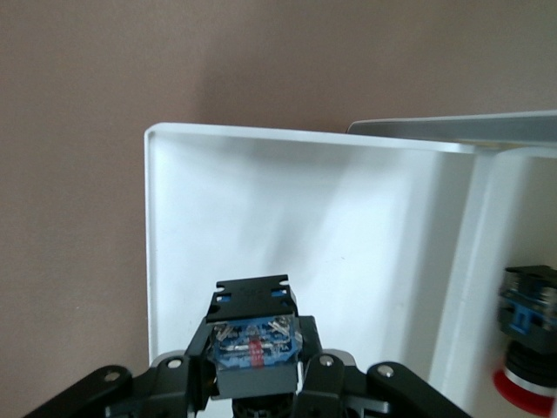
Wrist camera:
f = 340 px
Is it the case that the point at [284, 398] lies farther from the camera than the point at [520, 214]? no
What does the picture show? Black gripper fingers hold a part with a clear and blue housing over a white divided container on a brown surface, with a black, blue and red part lying at the right.
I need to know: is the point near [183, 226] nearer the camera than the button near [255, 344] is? no
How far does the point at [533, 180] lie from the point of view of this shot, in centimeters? 19.0
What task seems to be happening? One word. Sorting
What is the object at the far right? It is a black and blue part with a round red end, which looks like a push-button switch.
